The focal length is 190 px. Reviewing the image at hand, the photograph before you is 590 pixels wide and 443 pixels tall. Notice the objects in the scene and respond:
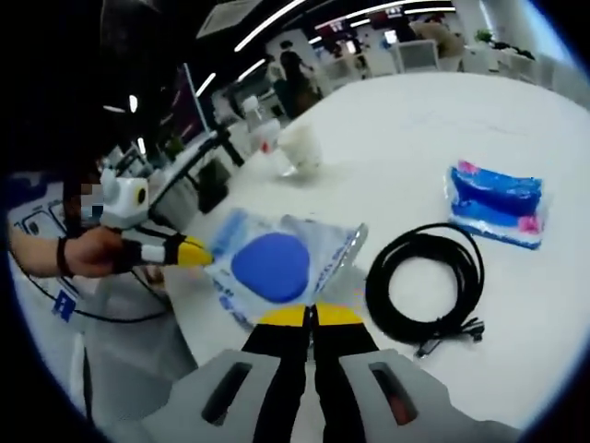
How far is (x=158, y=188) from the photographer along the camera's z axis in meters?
0.427

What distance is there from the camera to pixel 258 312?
0.529ft

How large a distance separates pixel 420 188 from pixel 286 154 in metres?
0.219

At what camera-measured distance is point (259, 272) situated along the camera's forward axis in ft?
0.614

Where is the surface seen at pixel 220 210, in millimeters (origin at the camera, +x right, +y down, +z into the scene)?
(-196, -15, 439)

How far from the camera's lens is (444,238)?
0.149m

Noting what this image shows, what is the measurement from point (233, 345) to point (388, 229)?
22.3 centimetres

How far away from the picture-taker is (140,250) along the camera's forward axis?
17.2 cm

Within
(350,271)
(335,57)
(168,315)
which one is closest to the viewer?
(350,271)

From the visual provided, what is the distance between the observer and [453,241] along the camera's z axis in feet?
0.468

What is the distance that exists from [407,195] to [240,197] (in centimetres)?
35.3

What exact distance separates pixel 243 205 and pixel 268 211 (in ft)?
0.303

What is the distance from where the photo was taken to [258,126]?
1.066 ft

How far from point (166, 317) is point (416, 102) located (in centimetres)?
74.5

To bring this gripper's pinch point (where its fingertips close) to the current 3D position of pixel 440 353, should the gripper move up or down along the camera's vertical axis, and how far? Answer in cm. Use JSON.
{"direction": "down", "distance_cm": 5.1}

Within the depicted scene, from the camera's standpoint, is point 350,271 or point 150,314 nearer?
point 350,271

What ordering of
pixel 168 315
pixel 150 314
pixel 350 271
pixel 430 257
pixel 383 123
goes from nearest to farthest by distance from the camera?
1. pixel 430 257
2. pixel 350 271
3. pixel 150 314
4. pixel 168 315
5. pixel 383 123

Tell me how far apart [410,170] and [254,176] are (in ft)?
1.198

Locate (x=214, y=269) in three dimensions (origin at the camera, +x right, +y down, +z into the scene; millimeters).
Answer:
(-112, 66, 224)

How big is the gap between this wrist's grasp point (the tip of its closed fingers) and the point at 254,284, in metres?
0.078

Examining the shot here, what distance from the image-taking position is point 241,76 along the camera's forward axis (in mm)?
3454

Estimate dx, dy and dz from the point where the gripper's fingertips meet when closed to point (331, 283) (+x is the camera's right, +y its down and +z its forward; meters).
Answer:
(0.010, -0.007, 0.009)

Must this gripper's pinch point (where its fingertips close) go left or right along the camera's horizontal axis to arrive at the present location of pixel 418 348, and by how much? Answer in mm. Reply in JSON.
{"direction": "right", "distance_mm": 80}

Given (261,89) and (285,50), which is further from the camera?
(261,89)

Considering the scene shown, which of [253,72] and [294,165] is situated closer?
[294,165]

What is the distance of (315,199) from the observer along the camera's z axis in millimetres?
298

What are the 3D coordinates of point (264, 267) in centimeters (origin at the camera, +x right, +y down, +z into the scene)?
(-3.9, 5.0, 18.9)
